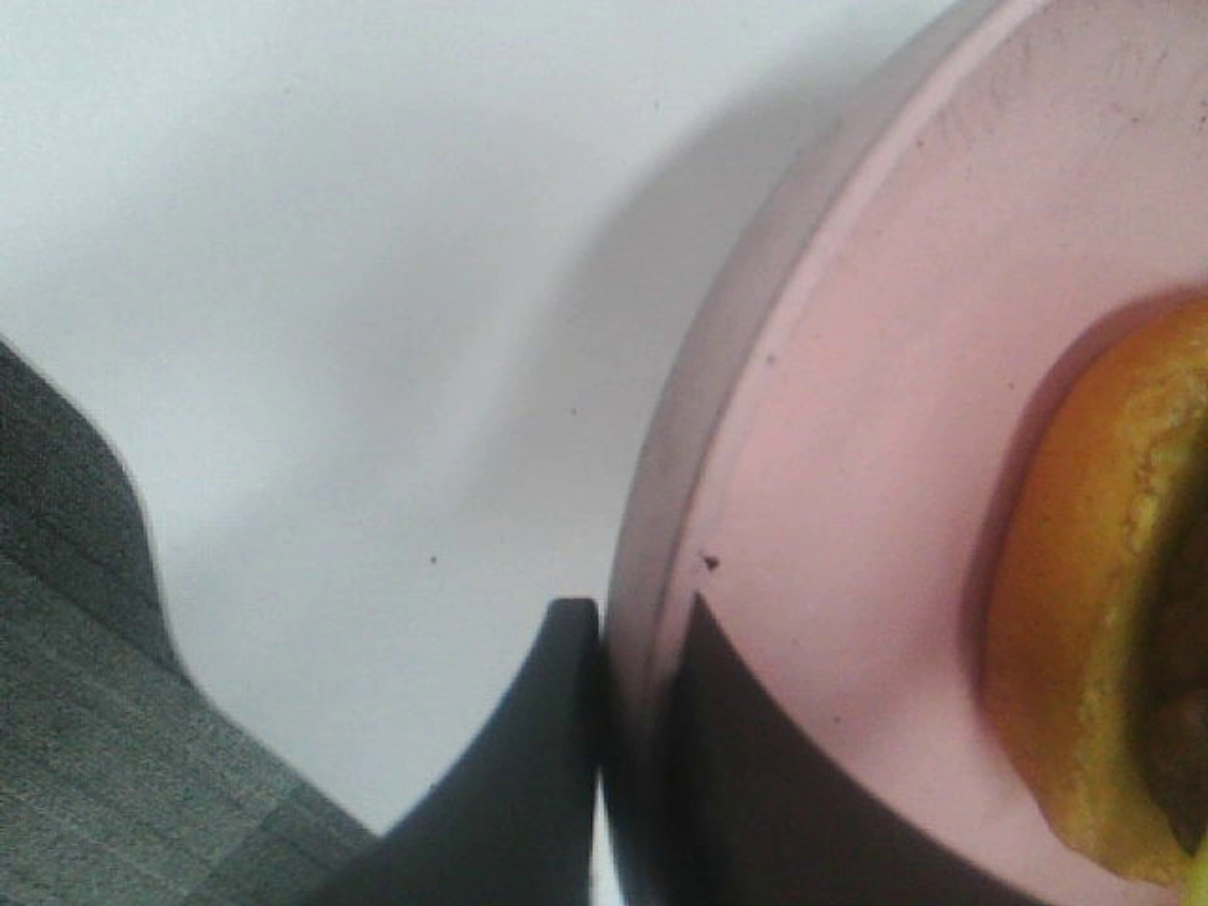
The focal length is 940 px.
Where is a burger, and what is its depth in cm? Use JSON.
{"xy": [1095, 623], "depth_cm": 13.1}
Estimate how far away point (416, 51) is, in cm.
17.0
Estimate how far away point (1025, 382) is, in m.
0.14
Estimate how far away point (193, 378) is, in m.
0.17
